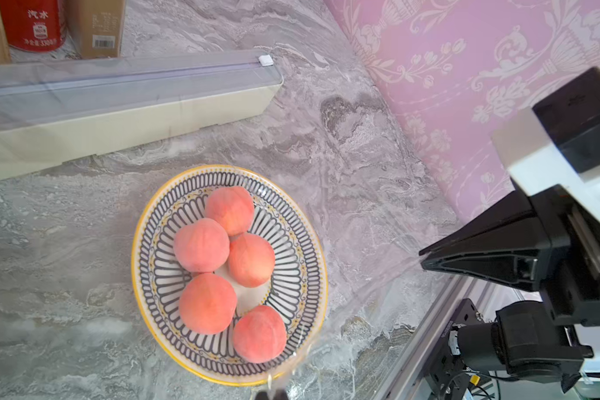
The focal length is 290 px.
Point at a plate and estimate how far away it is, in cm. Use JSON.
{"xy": [294, 292], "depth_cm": 33.8}
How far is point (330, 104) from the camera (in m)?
0.53
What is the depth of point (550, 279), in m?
0.20
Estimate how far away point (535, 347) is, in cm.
35.9
